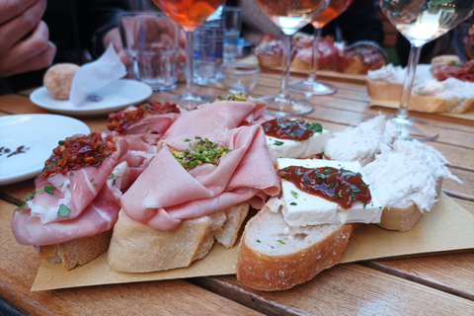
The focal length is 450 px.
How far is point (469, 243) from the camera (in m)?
0.299
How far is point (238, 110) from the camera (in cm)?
38.9
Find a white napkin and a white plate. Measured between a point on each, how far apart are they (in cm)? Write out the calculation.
White napkin: pixel (96, 76), depth: about 49.2 cm
White plate: pixel (102, 102), depth: about 48.9 cm
Gap across the image: about 2.9 cm
Depth gap = 49.2 - 48.9 = 0.3 cm
Distance = sqrt(gap across the image^2 + depth gap^2) = sqrt(2.9^2 + 0.3^2) = 2.9 cm
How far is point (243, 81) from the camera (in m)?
0.558
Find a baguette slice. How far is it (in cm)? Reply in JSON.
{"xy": [171, 243], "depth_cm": 28.1}
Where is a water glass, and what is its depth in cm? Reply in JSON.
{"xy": [150, 47], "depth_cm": 57.9}
